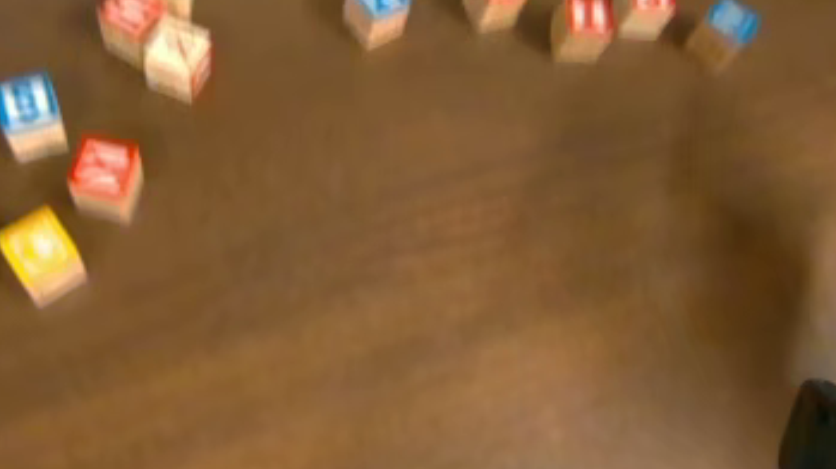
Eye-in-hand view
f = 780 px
**Would turning the camera to the right make the blue-printed cube at (27, 108) drift toward the edge of the frame?**
Yes.

**To push the blue-printed cube at (27, 108) off the nearer of the photo's left and right edges, which side of it do I poke, right or left?**
Right.

**Imagine wiping the image blank with a sideways stroke beginning at the left border. Does the red-printed block at (106, 166) vanish ahead of the centre point?**
Yes.

